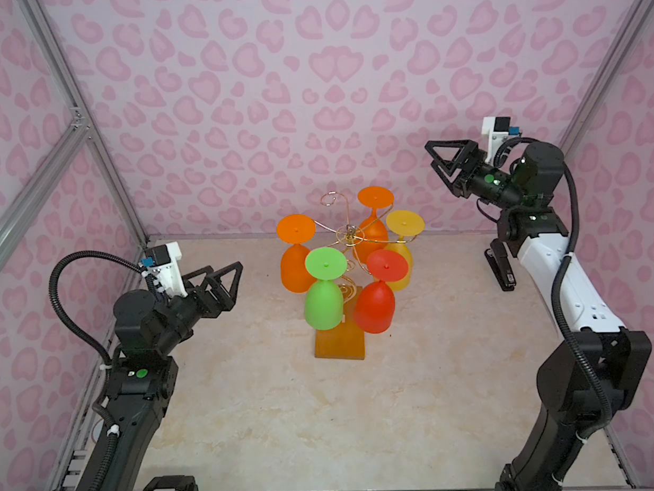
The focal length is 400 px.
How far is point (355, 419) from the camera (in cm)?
87.4
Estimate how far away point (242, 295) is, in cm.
108.9
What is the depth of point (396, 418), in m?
0.875
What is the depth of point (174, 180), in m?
1.107
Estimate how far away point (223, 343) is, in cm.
99.6
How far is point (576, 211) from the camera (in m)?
0.640
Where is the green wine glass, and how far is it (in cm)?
(324, 296), 76.1 cm
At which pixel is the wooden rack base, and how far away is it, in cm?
(344, 340), 98.6 cm
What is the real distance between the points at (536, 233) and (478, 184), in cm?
14.4
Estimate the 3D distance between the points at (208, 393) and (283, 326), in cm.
24.4
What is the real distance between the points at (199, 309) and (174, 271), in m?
0.075
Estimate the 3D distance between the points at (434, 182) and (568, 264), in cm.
61.0
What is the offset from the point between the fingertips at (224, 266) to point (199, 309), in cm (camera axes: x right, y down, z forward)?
-2.7, 7.2, -7.0
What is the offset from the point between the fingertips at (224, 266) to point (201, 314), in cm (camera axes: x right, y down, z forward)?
-2.6, 7.9, -6.4
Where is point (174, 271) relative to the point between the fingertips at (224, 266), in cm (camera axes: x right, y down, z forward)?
-6.1, 0.8, -9.1
